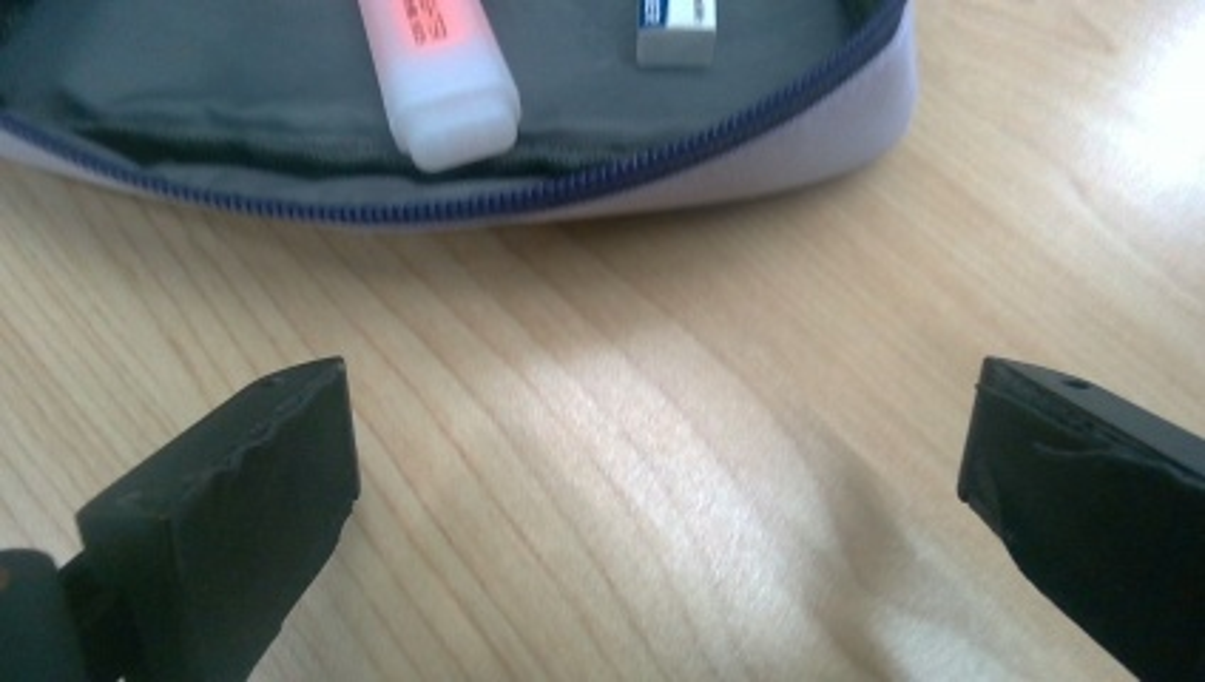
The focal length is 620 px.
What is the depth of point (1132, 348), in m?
0.13
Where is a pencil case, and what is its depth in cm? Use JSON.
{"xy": [194, 103], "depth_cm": 13.7}
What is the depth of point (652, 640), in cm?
10.1
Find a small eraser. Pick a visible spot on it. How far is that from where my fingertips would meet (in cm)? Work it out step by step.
Where the fingertips would meet: pixel (649, 388), depth ~ 11.2 cm
Small eraser: pixel (663, 44), depth ~ 14.2 cm
Ahead = object depth - fingertip depth = 14.2 - 11.2 = 3.0 cm
Right of the fingertips ~ 0.6 cm
Down from the fingertips ~ -7.7 cm
Straight-line distance = sqrt(ahead**2 + right**2 + down**2) = sqrt(3.0**2 + 0.6**2 + (-7.7)**2) = 8.3 cm
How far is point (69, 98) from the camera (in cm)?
13.4
